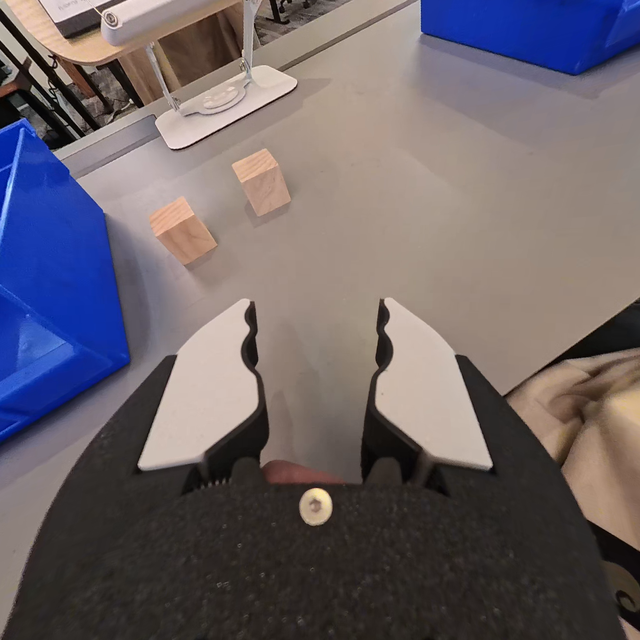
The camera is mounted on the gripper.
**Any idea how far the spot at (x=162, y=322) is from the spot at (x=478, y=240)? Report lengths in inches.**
10 inches.

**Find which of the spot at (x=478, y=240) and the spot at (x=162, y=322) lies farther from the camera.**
The spot at (x=162, y=322).

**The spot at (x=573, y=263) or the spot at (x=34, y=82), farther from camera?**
The spot at (x=34, y=82).

